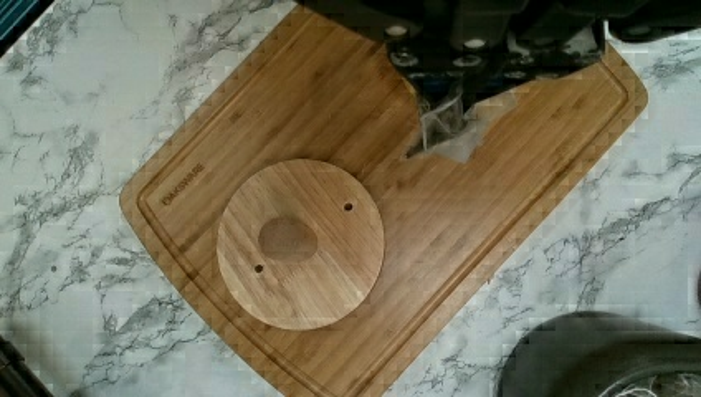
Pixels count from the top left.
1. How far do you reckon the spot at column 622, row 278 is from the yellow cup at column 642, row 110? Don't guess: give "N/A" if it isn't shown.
N/A
